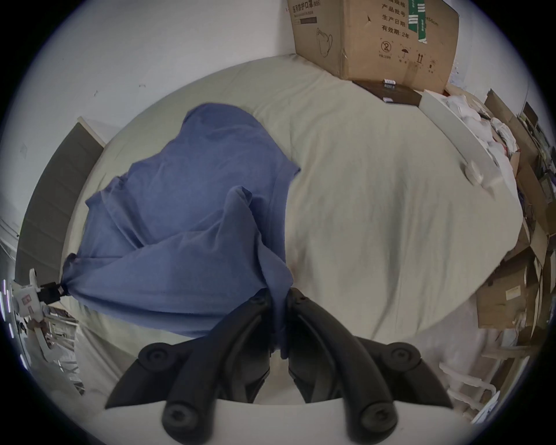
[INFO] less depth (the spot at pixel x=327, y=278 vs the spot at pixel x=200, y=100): spot at pixel x=327, y=278
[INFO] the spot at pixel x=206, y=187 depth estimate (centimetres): 22
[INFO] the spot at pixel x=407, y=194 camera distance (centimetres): 17
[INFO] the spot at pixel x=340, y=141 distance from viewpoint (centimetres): 22
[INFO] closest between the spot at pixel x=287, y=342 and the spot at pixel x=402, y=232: spot at pixel x=287, y=342
